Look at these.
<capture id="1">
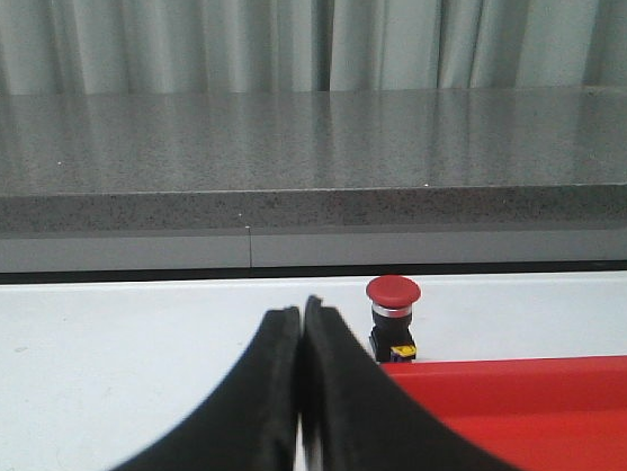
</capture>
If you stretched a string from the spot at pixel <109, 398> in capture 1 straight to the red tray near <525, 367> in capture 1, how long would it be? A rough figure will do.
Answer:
about 296 mm
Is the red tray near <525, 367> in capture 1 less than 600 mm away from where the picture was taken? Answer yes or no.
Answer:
yes
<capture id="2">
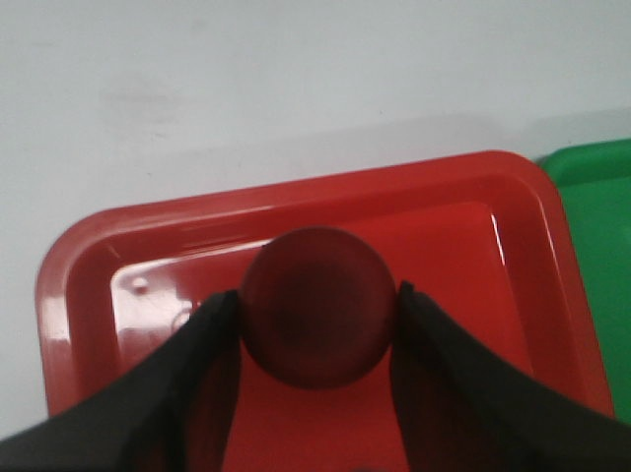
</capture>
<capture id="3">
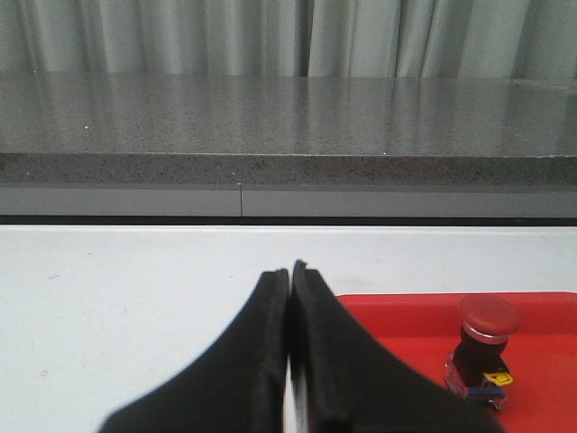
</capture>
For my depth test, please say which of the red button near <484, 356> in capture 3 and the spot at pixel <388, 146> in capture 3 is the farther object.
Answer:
the spot at pixel <388, 146> in capture 3
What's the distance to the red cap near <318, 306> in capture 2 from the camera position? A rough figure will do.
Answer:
about 112 mm
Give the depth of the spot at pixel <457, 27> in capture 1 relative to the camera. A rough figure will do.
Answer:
about 983 mm
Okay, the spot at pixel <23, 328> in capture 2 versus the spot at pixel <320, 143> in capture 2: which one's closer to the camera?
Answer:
the spot at pixel <23, 328> in capture 2
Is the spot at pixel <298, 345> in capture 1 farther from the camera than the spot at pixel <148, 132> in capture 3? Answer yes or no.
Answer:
no
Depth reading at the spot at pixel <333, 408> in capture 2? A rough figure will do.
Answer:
about 258 mm
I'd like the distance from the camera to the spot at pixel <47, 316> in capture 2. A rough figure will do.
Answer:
about 211 mm
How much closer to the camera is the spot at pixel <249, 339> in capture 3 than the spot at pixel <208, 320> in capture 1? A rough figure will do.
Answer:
423 mm
